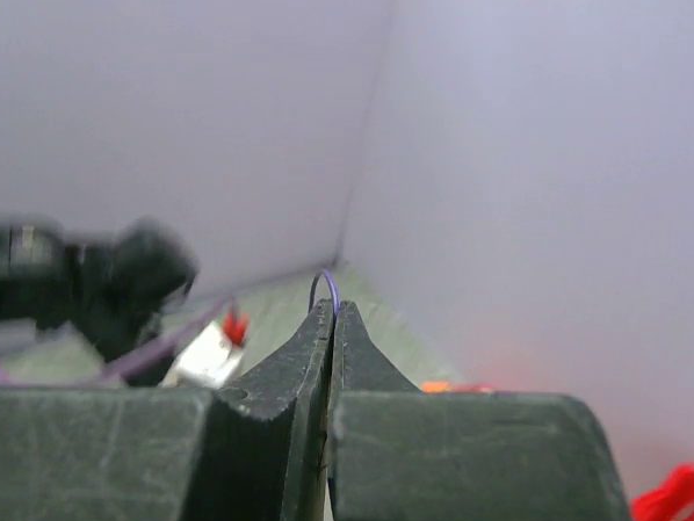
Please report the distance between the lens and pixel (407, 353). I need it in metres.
0.937 m
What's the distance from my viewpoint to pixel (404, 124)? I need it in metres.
0.842 m
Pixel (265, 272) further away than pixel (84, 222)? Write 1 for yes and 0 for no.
1
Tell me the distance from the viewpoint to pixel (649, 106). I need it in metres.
0.515 m
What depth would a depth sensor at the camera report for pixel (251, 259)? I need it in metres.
0.955 m
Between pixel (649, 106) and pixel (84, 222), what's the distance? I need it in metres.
0.785 m
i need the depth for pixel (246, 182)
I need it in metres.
0.832 m
